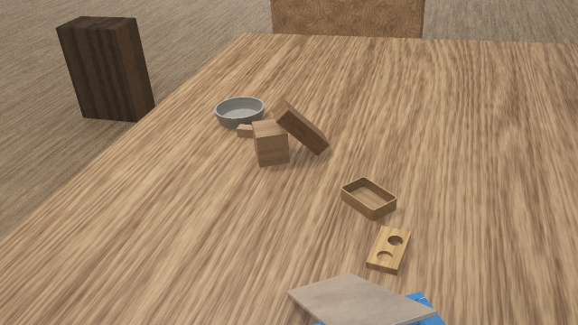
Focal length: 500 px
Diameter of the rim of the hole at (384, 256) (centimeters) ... 1.8
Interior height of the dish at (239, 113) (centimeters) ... 2.1
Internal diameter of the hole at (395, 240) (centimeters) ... 1.8
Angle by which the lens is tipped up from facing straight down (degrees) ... 58
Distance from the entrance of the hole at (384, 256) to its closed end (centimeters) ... 0.5
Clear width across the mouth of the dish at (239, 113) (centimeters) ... 8.4
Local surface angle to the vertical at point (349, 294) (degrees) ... 56
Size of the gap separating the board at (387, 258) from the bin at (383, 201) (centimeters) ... 2.1
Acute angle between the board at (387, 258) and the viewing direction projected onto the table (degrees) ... 26
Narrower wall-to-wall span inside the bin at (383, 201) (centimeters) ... 4.1
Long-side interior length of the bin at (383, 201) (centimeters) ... 6.4
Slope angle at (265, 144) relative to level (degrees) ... 90
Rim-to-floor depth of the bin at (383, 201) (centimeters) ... 1.6
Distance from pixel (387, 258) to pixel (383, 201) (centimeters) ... 11.4
